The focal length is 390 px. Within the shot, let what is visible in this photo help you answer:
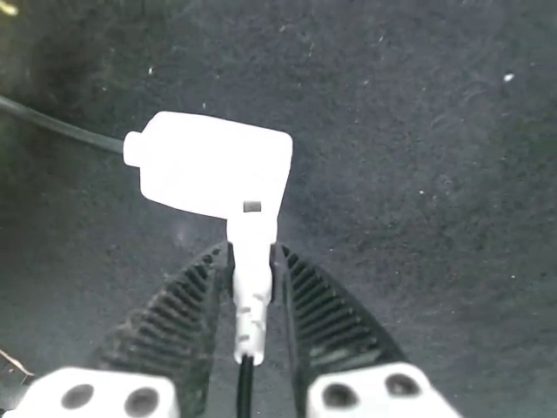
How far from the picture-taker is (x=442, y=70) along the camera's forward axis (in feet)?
0.39

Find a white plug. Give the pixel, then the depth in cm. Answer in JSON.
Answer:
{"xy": [251, 293], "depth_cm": 12.0}

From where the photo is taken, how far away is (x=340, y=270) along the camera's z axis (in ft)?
0.55

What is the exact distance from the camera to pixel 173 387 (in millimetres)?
77

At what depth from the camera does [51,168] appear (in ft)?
0.51

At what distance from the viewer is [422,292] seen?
16.8 cm

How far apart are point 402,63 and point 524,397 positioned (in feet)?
0.61

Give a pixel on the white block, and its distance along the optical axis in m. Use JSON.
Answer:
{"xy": [208, 165], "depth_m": 0.131}

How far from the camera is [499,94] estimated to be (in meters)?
0.12

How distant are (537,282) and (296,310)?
117 mm

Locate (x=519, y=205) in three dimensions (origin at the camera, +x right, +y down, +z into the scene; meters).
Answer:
(0.087, 0.001, 0.141)

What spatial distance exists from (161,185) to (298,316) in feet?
0.23

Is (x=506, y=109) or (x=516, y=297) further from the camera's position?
(x=516, y=297)

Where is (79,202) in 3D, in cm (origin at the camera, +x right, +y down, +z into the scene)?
(-7.9, 0.0, 16.2)

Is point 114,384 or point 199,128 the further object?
point 199,128

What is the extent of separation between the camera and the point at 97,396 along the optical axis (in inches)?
2.90

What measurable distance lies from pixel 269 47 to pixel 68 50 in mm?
65

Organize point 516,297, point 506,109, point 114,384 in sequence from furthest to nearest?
point 516,297 → point 506,109 → point 114,384

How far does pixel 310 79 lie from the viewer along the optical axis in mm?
124
